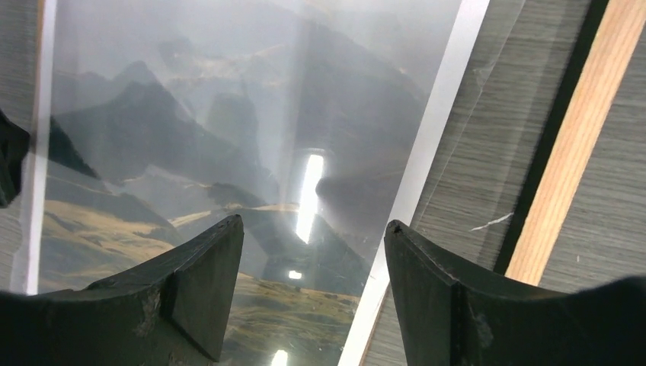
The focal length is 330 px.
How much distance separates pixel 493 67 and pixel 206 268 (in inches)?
6.17

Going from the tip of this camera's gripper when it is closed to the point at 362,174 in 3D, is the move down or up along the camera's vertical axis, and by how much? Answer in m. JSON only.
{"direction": "up", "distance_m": 0.025}

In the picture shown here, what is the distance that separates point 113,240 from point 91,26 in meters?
0.161

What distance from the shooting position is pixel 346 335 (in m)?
0.207

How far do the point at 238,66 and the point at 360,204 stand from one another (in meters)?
0.113

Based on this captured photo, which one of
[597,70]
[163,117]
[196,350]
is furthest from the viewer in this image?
[163,117]

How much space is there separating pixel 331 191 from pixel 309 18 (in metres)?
0.098

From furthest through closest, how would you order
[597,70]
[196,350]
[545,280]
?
[545,280] → [597,70] → [196,350]

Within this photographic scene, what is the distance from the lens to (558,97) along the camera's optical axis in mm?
152

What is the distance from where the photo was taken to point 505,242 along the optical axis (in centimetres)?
16.9

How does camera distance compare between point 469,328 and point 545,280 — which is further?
point 545,280

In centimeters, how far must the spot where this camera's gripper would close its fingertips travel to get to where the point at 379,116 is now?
7.4

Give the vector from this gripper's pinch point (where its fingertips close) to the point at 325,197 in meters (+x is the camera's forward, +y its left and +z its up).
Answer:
(0.048, -0.007, 0.012)

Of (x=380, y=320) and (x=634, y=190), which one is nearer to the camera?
(x=634, y=190)

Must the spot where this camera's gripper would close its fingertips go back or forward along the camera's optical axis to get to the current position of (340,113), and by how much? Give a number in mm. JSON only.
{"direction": "forward", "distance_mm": 37}

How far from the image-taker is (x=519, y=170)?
162 millimetres

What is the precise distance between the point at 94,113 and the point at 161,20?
0.300 ft

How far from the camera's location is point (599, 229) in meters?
0.156

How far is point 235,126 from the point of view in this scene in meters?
0.210

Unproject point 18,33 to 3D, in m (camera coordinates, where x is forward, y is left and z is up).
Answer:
(0.260, 0.239, 0.123)

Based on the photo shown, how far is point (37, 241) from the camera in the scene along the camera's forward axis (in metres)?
0.293

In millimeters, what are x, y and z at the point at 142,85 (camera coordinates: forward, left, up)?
(229, 124, 71)

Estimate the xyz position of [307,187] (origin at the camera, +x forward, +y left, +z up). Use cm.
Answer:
(20.0, 0.7, 0.0)

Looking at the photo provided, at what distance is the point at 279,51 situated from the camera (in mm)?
193

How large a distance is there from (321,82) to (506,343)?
0.160 meters

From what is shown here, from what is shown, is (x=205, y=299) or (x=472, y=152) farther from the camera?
(x=472, y=152)

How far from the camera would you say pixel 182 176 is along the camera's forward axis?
0.230 meters
